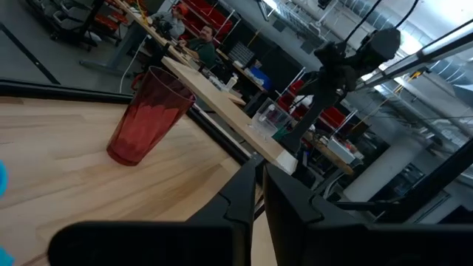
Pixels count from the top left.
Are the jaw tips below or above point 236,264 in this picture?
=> The jaw tips appear above point 236,264 in the picture.
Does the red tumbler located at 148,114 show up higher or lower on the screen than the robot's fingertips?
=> The red tumbler located at 148,114 is higher in the image.
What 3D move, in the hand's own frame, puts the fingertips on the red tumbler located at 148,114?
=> Move the gripper 6.0 inches left, 1.7 inches down and 10.5 inches forward.
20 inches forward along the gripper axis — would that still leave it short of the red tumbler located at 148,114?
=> no
